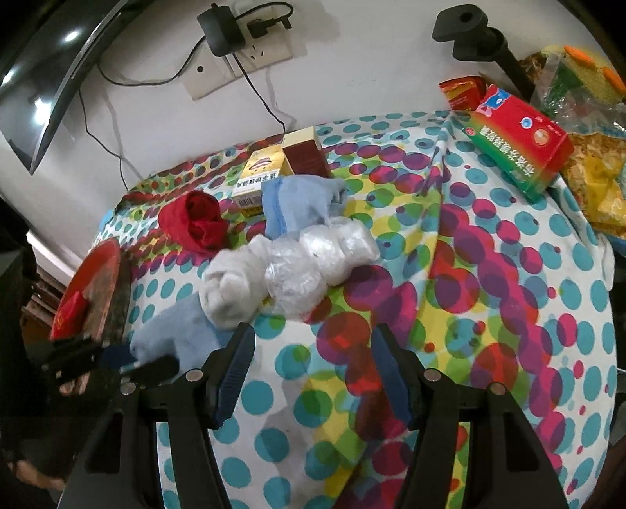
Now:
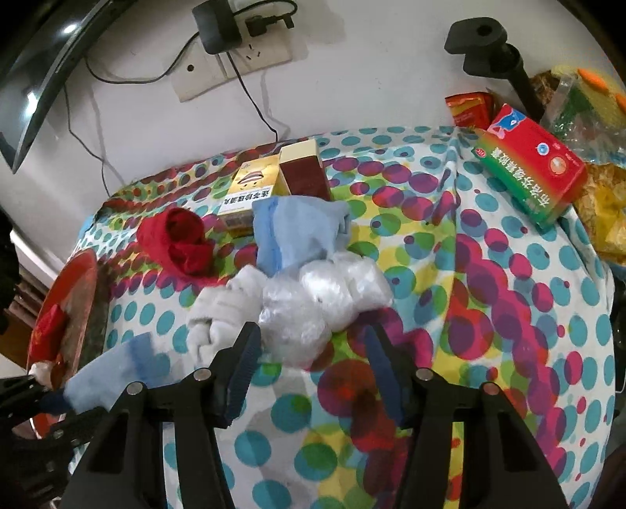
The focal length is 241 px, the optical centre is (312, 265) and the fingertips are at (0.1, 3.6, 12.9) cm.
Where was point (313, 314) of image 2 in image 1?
[309, 266]
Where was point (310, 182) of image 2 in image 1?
[311, 163]
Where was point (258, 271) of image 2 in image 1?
[265, 238]
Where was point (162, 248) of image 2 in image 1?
[183, 226]
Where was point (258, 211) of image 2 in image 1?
[265, 189]
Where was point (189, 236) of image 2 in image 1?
[206, 215]
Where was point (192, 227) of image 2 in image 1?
[208, 207]
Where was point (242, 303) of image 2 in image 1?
[250, 260]
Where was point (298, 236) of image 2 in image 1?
[299, 206]
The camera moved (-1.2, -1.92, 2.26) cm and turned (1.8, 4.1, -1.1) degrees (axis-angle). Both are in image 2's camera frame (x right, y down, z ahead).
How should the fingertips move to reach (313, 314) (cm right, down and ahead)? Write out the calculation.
Match in image 1: (309, 266)
Lens distortion: small
Without the rotation = (309, 266) rotated by (-1.8, -4.1, 1.1) degrees = (292, 273)
Shift in y = 273 - 314 = -41 px
Pixels from centre = 273 - 265 = 8 px
Depth = (focal length · move down - pixels from centre · move ahead) / shift = (241 · (-1.92) - 8 · 2.26) / (-41) = (-462.72 - 18.08) / (-41) = -480.8 / (-41) = 11.7 cm
Right of the camera = (x - centre x) · depth / focal length = (313 - 312) · 11.7 / 241 = 0.0 cm
Down from the camera = (y - centre y) · depth / focal length = (314 - 265) · 11.7 / 241 = 2.4 cm
Offset = (right, down, depth) - fingertips = (0.0, 2.4, 11.7) - (0.1, 3.6, 12.9) = (-0.1, -1.2, -1.2) cm
Would the fingertips close on that exact spot? maybe
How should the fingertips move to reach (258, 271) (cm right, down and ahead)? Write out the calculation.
Match in image 1: (265, 238)
Lens distortion: small
Without the rotation = (265, 238) rotated by (-1.8, -4.1, 1.1) degrees = (247, 244)
Shift in y = 244 - 271 = -27 px
Pixels from centre = 244 - 265 = -21 px
Depth = (focal length · move down - pixels from centre · move ahead) / shift = (241 · (-1.92) - (-21) · 2.26) / (-27) = (-462.72 - (-47.46)) / (-27) = -415.26 / (-27) = 15.4 cm
Right of the camera = (x - centre x) · depth / focal length = (258 - 312) · 15.4 / 241 = -3.5 cm
Down from the camera = (y - centre y) · depth / focal length = (271 - 265) · 15.4 / 241 = 0.4 cm
Offset = (right, down, depth) - fingertips = (-3.5, 0.4, 15.4) - (0.1, 3.6, 12.9) = (-3.6, -3.2, 2.5) cm
Would the fingertips close on that exact spot? no
